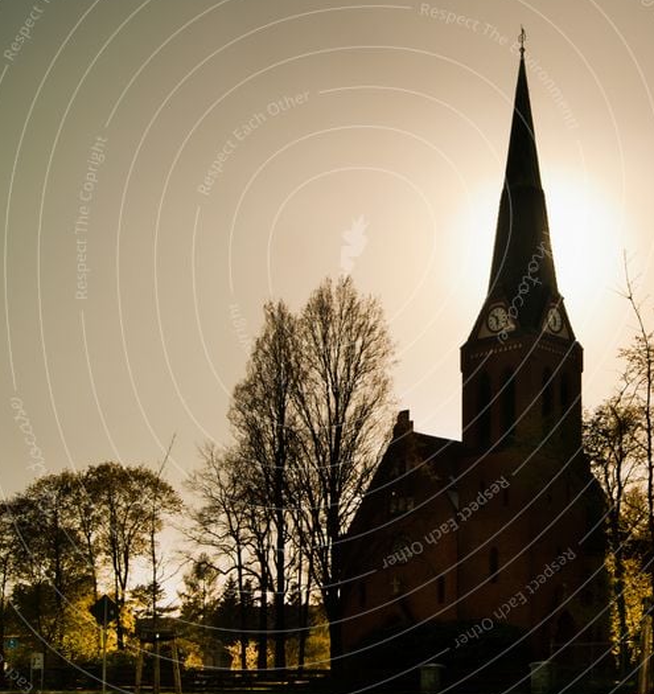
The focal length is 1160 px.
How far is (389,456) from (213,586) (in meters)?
10.1

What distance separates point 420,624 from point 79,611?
11661 millimetres

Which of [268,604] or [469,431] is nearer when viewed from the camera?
[268,604]

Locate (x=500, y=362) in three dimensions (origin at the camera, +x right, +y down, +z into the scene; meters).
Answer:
(7.41, 0.68, 49.64)

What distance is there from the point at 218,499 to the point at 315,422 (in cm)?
383

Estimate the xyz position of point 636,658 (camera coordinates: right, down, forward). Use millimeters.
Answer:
(7141, 7190, 27061)

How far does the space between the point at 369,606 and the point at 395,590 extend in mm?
1196

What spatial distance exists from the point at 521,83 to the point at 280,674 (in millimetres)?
23886

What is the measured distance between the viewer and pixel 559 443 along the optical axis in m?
39.8

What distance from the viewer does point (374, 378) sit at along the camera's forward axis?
121 feet

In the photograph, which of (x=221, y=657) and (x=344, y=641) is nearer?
(x=344, y=641)

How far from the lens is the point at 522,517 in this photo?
147ft

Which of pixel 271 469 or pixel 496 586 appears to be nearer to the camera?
pixel 271 469

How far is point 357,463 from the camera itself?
36968 millimetres

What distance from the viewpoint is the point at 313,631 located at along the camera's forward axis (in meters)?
43.7

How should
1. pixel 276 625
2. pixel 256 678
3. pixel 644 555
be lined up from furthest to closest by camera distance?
pixel 276 625, pixel 256 678, pixel 644 555

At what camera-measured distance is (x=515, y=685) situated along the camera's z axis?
29097mm

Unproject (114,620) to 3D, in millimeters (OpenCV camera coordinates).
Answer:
(-5070, 6517, 28209)

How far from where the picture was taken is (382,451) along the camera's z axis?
37.4m

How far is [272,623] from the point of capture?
155ft

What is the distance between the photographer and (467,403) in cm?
5116

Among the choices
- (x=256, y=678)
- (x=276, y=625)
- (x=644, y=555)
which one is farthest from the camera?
(x=276, y=625)

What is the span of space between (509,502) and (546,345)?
24.2 feet
